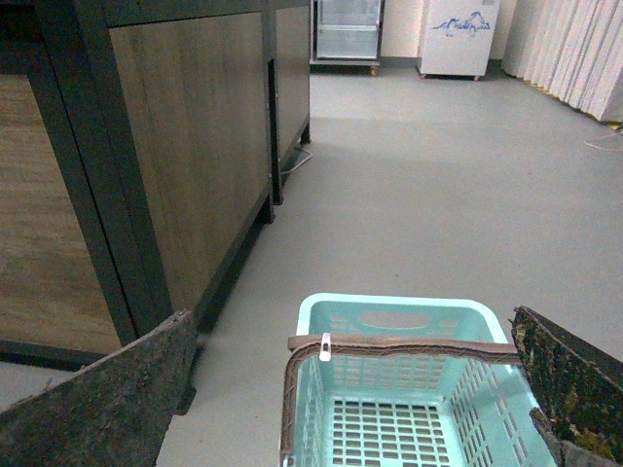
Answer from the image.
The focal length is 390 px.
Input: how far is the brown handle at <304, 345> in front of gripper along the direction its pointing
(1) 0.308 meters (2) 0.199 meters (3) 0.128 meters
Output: (2) 0.199 meters
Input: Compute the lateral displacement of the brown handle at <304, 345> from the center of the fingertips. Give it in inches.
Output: Left by 0.7 inches.
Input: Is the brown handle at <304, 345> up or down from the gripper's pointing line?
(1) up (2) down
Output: (2) down
